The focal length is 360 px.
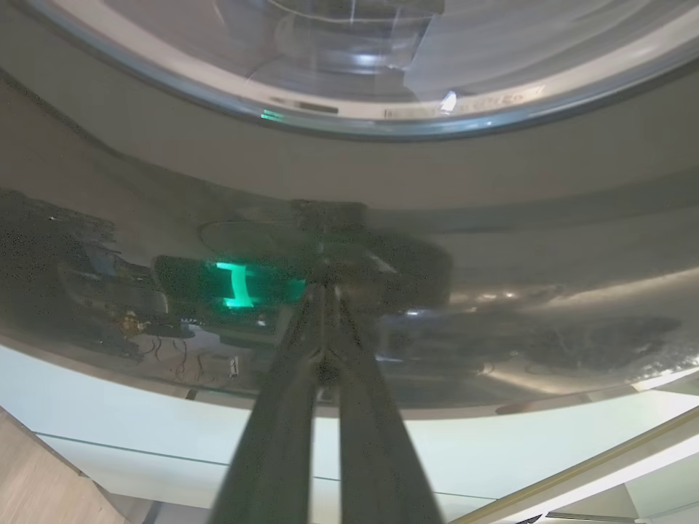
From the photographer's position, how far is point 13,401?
19.04 inches

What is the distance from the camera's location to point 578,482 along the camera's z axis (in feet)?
1.500

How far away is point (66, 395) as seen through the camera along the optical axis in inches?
17.05

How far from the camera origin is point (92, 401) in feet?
1.428

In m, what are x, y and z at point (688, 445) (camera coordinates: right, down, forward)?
(0.326, 0.177, 0.342)

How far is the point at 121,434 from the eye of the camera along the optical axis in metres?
0.519

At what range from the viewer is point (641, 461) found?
38.3 cm

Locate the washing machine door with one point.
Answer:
[526, 241]

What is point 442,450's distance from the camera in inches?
16.87

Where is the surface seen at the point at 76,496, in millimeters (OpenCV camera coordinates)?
(-745, 643, 929)

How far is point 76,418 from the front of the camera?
0.494 m
